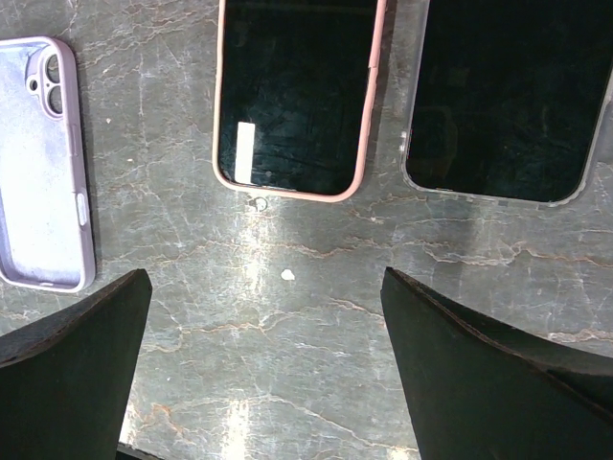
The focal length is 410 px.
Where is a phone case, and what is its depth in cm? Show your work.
Position in the image: (28, 143)
Edges: (18, 39), (42, 288)
Apparent size = √((42 − 18)² + (288 − 39)²) = 250 px
Real size ≈ 15.6 cm
Depth = focal length × real size ÷ apparent size = 410 × 15.6 ÷ 250 = 25.6 cm
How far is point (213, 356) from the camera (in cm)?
25.0
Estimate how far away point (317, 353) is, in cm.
22.8
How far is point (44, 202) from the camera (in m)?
0.264
